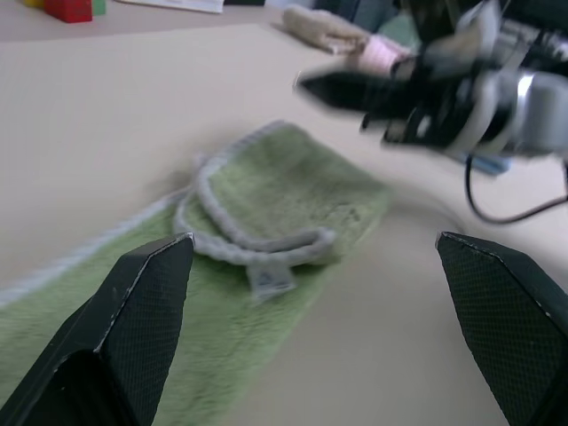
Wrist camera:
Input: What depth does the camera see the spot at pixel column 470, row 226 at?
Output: 32.0 cm.
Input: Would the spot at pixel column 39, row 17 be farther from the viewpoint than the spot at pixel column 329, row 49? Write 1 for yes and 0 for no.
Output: 0
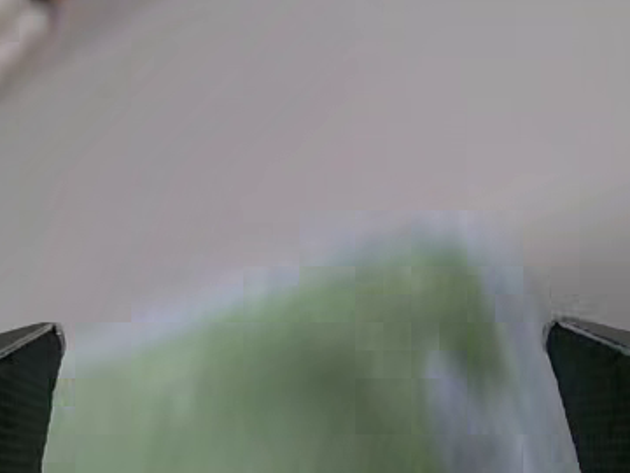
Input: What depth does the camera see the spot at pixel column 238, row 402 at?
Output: 19.1 cm.
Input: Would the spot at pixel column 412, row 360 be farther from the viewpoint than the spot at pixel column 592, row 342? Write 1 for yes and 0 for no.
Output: 1
